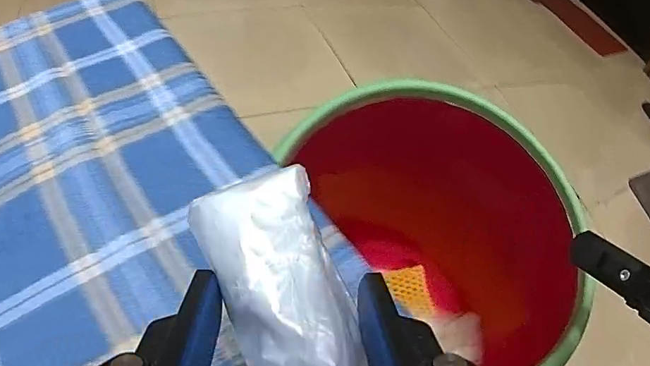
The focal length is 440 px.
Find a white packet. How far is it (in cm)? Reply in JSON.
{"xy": [293, 317], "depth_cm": 10.0}
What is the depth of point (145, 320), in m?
0.172
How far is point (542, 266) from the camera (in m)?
0.301
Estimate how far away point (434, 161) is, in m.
0.372
